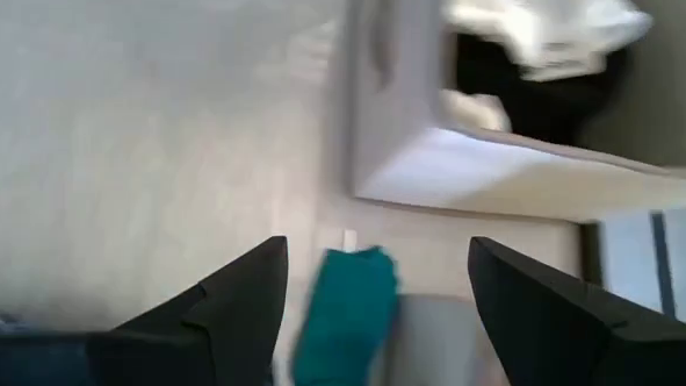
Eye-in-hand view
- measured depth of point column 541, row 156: 220 mm.
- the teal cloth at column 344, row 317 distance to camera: 357 mm.
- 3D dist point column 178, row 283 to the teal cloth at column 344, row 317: 158 mm.
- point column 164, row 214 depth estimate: 352 mm.
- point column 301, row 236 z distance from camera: 380 mm.
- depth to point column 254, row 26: 417 mm.
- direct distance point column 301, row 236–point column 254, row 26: 239 mm.
